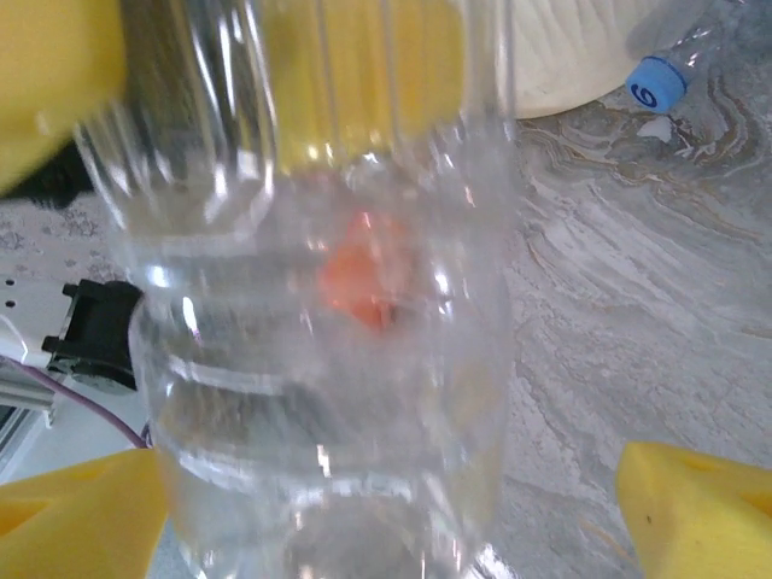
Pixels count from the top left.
[request] If you stood in front of the camera looking at it, would the bin seen at (567,62) be on your right?
[reply] No
[request] Which direction, left or right, do you sweep the blue-capped bottle seen at (660,82) to get it farther from the gripper, as the camera sees it?
[reply] Right
[request] Hit the blue-capped bottle seen at (660,82) from its left side, as seen in the image: would it move toward the picture's middle?
[reply] No
